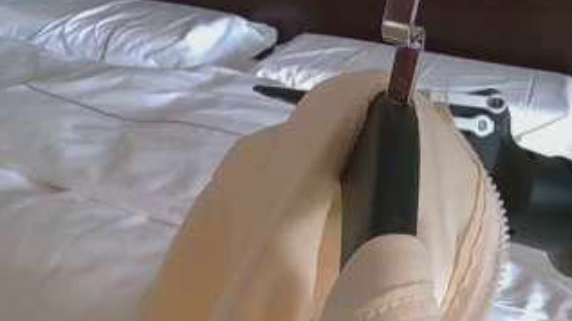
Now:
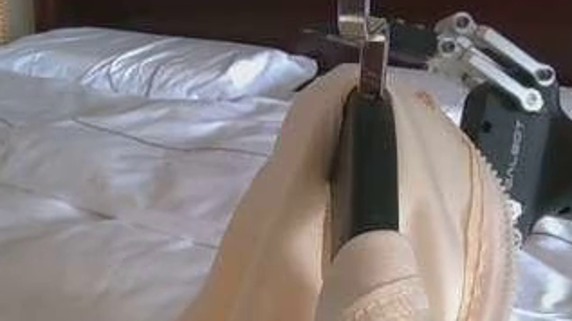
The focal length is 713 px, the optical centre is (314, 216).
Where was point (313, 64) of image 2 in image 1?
[273, 32]
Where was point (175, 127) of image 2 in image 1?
[131, 96]
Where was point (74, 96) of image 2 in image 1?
[26, 58]
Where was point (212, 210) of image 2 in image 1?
[167, 185]
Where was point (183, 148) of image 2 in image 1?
[138, 119]
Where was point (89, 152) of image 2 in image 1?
[41, 120]
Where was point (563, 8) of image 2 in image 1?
out of view
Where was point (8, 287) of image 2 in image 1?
out of view
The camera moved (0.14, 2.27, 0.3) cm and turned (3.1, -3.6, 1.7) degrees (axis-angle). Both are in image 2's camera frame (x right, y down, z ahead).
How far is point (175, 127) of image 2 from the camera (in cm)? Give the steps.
Same point in image 1: (131, 96)
Lens distortion: small
Without the rotation = (131, 96) rotated by (-3.1, 3.6, -1.7) degrees = (176, 141)
Parallax in y = 141 - 127 = 14 px
Pixels from centre = 141 - 216 = -75 px
Depth = (focal length × move down - pixels from centre × move ahead) / parallax = (713 × 2.27 - (-75) × 0.3) / 14 = (1618.51 - (-22.5)) / 14 = 1641.01 / 14 = 117.2 cm
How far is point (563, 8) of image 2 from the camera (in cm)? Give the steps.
Same point in image 1: out of view, so can't triangulate
Estimated depth ≈ 162.3 cm
